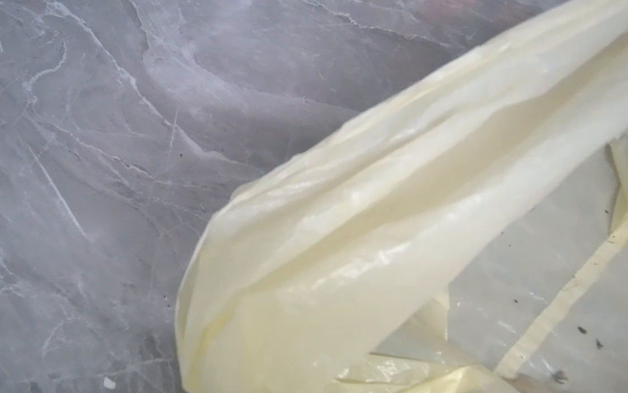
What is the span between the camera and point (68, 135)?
194 millimetres

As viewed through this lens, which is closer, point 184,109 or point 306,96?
point 184,109

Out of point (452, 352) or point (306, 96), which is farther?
point (306, 96)

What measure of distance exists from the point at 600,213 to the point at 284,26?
0.716 ft

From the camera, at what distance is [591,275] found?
0.740 ft

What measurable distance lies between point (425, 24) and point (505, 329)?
0.22m

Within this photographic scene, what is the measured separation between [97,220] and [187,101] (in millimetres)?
89

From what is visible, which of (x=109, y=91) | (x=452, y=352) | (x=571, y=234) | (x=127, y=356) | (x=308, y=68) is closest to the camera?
(x=127, y=356)

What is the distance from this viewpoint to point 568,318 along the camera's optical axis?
0.21 meters

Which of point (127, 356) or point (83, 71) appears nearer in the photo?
point (127, 356)

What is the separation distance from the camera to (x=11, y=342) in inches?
5.38

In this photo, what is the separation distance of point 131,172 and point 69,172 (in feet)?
0.11

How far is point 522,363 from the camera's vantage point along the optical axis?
0.623 feet

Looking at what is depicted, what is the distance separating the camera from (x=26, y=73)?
8.13 inches

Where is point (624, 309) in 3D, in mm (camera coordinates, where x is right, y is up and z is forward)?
(150, -55, 220)

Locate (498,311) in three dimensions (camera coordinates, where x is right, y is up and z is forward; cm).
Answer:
(8.6, -5.3, 20.0)

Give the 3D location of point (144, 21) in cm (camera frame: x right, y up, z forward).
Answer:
(-11.7, 11.1, 25.1)

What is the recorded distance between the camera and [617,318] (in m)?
0.22

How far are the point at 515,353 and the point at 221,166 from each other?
168mm

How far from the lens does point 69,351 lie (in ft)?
0.47

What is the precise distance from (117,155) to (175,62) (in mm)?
76

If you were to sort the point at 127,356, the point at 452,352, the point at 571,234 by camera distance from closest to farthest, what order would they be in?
the point at 127,356 < the point at 452,352 < the point at 571,234

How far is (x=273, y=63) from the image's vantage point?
260 millimetres
